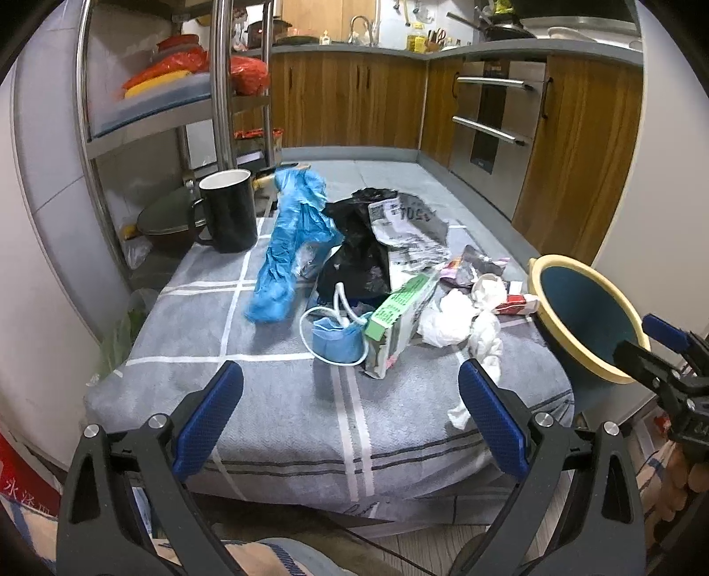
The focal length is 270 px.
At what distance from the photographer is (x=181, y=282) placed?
33.6 centimetres

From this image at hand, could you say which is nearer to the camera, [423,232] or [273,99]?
[423,232]

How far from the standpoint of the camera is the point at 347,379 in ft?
0.81

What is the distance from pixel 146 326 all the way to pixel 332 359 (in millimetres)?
248

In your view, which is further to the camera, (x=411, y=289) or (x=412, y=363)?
(x=412, y=363)

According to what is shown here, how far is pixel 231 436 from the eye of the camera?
190mm

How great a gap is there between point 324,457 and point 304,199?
26.0cm

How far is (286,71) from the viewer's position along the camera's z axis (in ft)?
3.94

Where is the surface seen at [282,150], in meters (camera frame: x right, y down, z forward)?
(-0.438, -0.892, 1.543)

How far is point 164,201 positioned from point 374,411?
2.450 feet

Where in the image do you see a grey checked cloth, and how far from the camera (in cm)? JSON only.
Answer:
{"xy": [284, 399], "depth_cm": 22.4}

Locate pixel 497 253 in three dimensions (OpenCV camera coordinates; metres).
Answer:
(0.525, -0.134, 0.873)

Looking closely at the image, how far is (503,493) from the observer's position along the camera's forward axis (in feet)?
0.99

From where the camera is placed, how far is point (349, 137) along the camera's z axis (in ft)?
5.07

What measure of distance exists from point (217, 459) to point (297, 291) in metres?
0.22

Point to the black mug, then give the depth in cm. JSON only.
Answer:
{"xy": [231, 210], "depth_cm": 35.2}

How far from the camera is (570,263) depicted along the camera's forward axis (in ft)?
1.21

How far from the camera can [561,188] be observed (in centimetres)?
56.2

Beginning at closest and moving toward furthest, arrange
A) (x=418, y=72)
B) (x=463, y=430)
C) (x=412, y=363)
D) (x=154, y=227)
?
(x=463, y=430) → (x=412, y=363) → (x=154, y=227) → (x=418, y=72)
